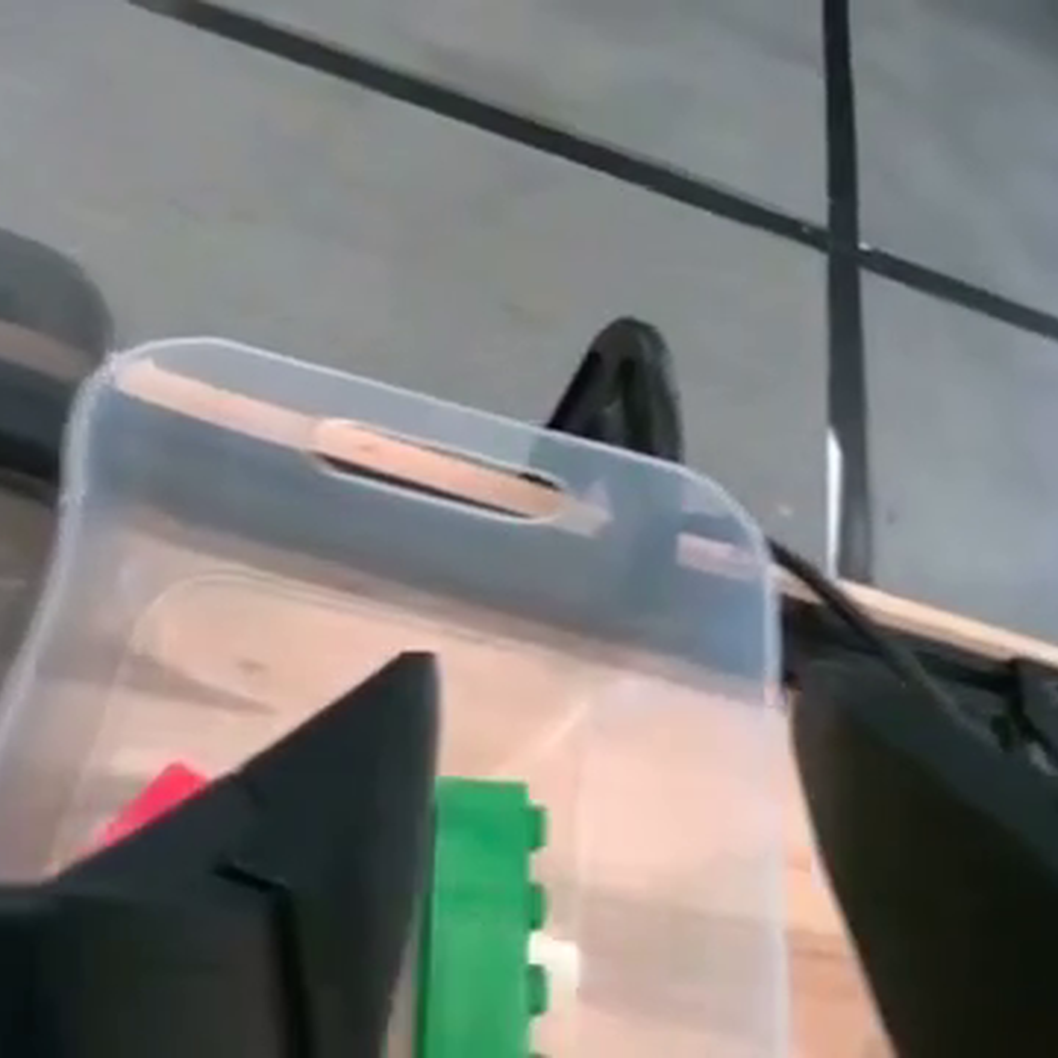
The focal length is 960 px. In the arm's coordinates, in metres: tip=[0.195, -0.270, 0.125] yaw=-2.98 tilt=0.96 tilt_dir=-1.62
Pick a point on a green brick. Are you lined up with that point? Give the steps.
Green brick: pixel (486, 865)
Going straight down, the gripper lands at: (441, 889)
Error right in the picture ≈ 0.009 m
Error up in the picture ≈ 0.006 m
Picture right, in the arm's axes = (cos(yaw), sin(yaw)) = (cos(-2.98), sin(-2.98)) = (-0.987, -0.161)
Picture up, in the arm's axes = (-sin(yaw), cos(yaw)) = (0.161, -0.987)
Move = error right × picture right + error up × picture up = 0.009 × (-0.987, -0.161) + 0.006 × (0.161, -0.987) = (-0.008, -0.007) m
New position = tip + move = (0.195, -0.270) + (-0.008, -0.007) = (0.187, -0.277) m
Distance to move = √((-0.008)² + (-0.007)²) = 0.011 m
Lined up (within 0.02 m)? 0.011 < 0.02, so yes
